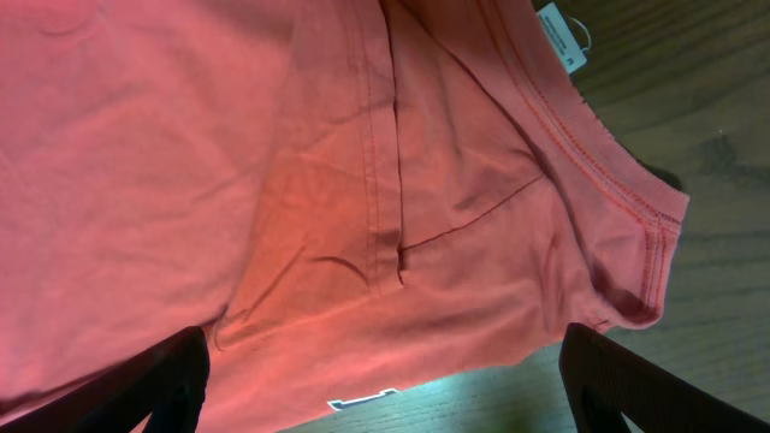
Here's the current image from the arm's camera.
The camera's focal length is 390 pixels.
> Is more or less of the white label seen at column 566, row 46 found on the photo's left half than on its right half?
less
> If you counted objects on each side of the photo's vertical midline, which side's count, right or left, would include the white label seen at column 566, row 46?
right
